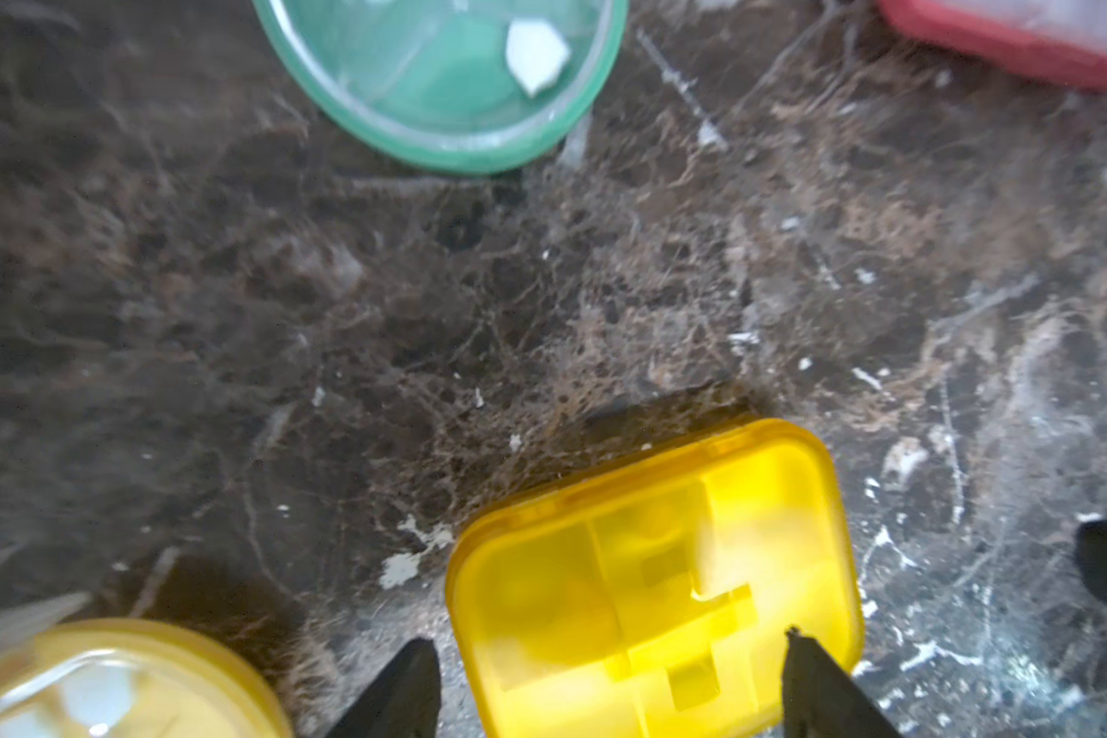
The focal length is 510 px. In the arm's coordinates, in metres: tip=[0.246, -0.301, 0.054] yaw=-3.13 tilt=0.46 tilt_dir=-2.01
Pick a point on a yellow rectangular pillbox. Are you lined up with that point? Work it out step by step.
Yellow rectangular pillbox: pixel (653, 609)
Where the gripper would land: (586, 607)
Error right in the picture ~ 0.016 m
Error up in the picture ~ -0.002 m
Picture right, in the arm's axes = (cos(yaw), sin(yaw)) = (cos(-3.13), sin(-3.13)) = (-1.000, -0.012)
Picture up, in the arm's axes = (-sin(yaw), cos(yaw)) = (0.012, -1.000)
Move = error right * picture right + error up * picture up = 0.016 * (-1.000, -0.012) + (-0.002) * (0.012, -1.000) = (-0.016, 0.002) m
Goal = tip + move = (0.246, -0.301) + (-0.016, 0.002) = (0.230, -0.299) m
Length of the move = sqrt((-0.016)**2 + 0.002**2) = 0.016 m
Lined up (within 0.02 m)? 0.016 < 0.02, so yes
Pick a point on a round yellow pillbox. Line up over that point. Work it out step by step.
Round yellow pillbox: pixel (87, 730)
Where the gripper would land: (586, 607)
Error right in the picture ~ -0.108 m
Error up in the picture ~ -0.023 m
Picture right, in the arm's axes = (cos(yaw), sin(yaw)) = (cos(-3.13), sin(-3.13)) = (-1.000, -0.012)
Picture up, in the arm's axes = (-sin(yaw), cos(yaw)) = (0.012, -1.000)
Move = error right * picture right + error up * picture up = -0.108 * (-1.000, -0.012) + (-0.023) * (0.012, -1.000) = (0.108, 0.024) m
Goal = tip + move = (0.246, -0.301) + (0.108, 0.024) = (0.354, -0.277) m
Length of the move = sqrt(0.108**2 + 0.024**2) = 0.111 m
Lined up before the move (within 0.02 m)? 0.111 >= 0.02, so no
